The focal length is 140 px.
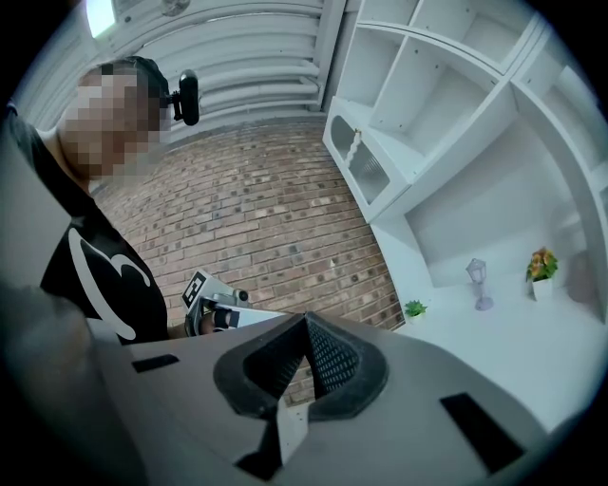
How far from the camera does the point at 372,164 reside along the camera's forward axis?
2.307 ft

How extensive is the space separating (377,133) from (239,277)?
105.4cm

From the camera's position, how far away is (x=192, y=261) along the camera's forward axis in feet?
2.429

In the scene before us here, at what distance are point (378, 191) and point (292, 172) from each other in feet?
2.054

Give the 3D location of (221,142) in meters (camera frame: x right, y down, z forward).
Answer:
(-0.782, -0.910, 1.072)

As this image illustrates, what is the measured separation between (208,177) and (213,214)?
37.1cm

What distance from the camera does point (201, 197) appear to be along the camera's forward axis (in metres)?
0.882

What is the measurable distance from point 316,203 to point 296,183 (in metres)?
0.212

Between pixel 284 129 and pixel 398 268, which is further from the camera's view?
pixel 284 129

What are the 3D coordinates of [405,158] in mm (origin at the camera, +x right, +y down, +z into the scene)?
(456, -377, 525)

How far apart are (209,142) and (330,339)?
1690 millimetres

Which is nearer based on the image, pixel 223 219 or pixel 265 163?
pixel 223 219

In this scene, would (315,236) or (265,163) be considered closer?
(315,236)

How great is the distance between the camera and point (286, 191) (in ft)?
3.105

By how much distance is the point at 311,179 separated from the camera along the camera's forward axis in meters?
1.001

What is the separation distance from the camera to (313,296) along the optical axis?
736mm

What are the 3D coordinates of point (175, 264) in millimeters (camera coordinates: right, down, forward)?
(-825, 154, 715)

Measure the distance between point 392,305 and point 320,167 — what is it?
1098mm

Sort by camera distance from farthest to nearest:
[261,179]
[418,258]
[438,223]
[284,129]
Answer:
[284,129], [261,179], [418,258], [438,223]

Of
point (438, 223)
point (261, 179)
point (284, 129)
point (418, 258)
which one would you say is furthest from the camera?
point (284, 129)

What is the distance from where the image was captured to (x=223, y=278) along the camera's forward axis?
724mm

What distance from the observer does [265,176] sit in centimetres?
97.4

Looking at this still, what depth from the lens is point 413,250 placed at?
0.779 m
